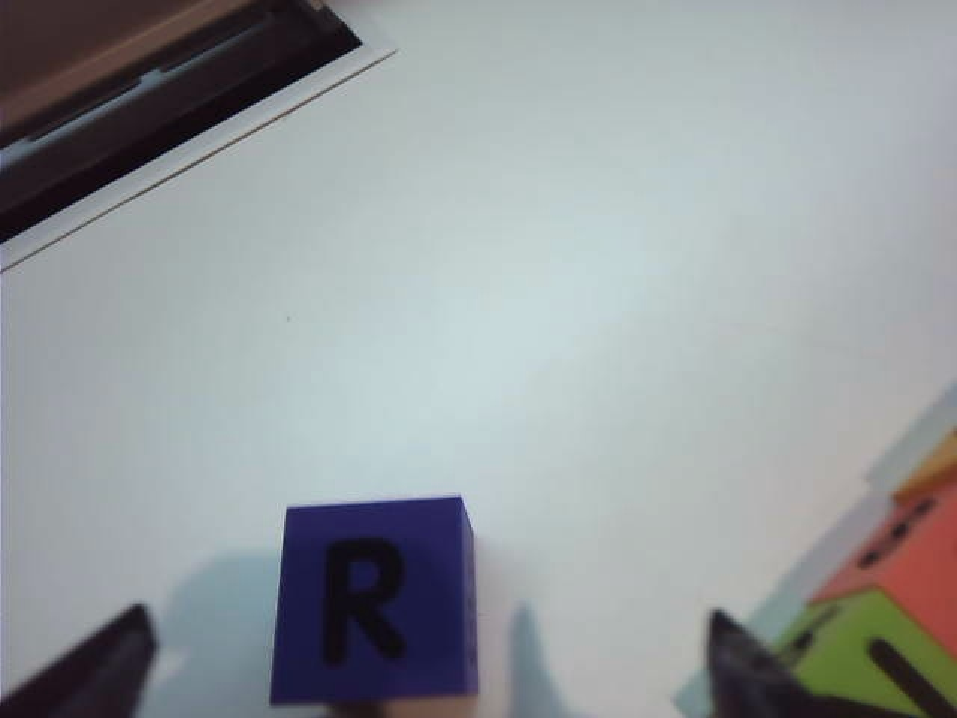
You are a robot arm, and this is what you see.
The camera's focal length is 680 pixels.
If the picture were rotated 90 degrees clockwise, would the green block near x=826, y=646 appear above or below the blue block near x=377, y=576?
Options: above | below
below
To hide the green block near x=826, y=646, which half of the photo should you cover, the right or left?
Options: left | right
right
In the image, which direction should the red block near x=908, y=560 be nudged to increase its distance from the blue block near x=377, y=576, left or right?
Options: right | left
right
